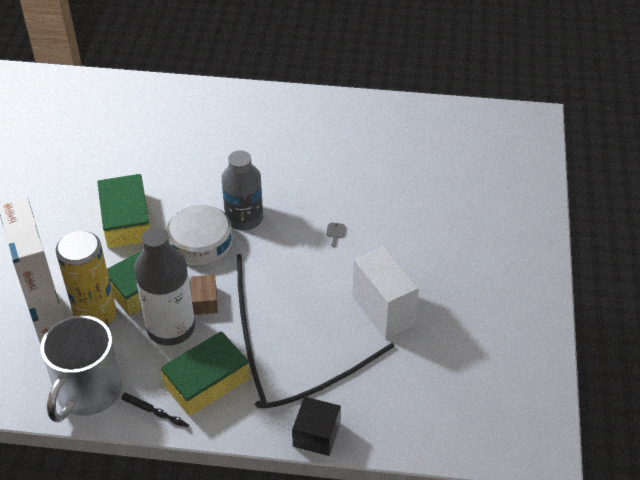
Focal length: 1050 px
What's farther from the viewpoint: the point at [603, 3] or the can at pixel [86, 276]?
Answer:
The point at [603, 3]
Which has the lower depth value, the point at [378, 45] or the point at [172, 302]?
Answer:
The point at [172, 302]
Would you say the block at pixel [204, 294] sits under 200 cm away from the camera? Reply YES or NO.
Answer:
YES
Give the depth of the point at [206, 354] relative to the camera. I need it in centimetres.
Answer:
124 cm
